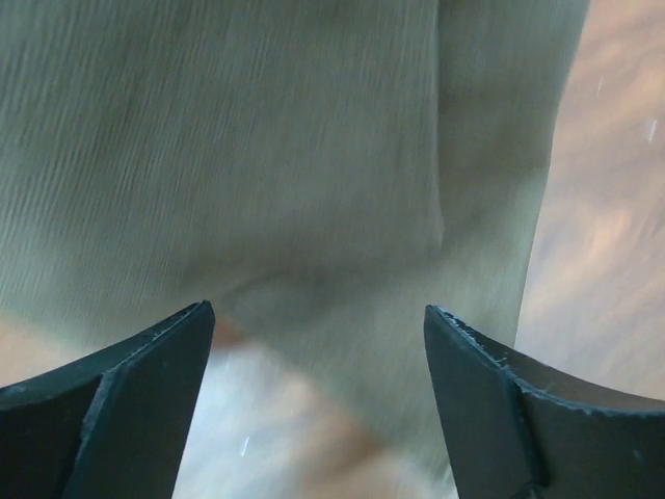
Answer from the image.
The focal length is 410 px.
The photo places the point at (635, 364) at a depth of 9 in.
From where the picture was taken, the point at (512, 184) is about 10 in away.
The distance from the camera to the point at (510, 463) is 3 in.
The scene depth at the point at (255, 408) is 9 in.
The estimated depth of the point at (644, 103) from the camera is 11 in.
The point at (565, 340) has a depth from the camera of 9 in.
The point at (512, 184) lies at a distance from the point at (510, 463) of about 8 in.
